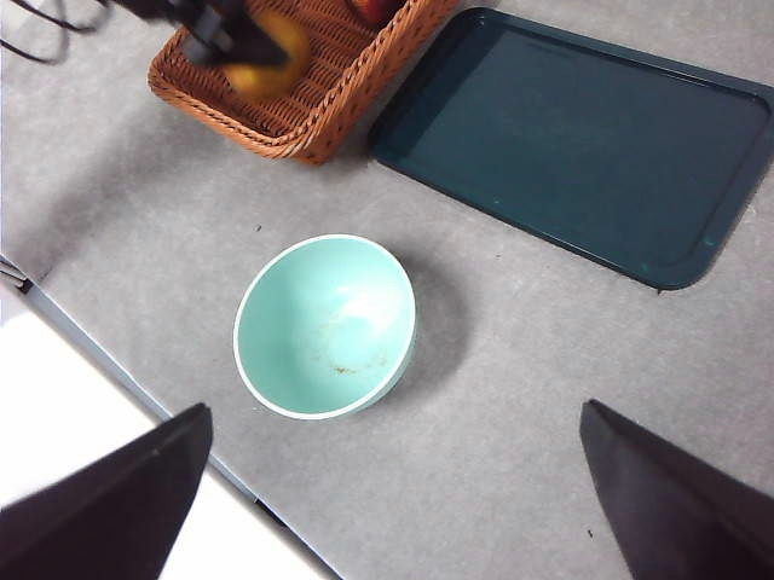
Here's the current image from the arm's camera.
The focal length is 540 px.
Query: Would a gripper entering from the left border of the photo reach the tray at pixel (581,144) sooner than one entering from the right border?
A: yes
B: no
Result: B: no
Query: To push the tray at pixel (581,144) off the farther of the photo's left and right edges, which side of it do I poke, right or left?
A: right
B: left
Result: A: right
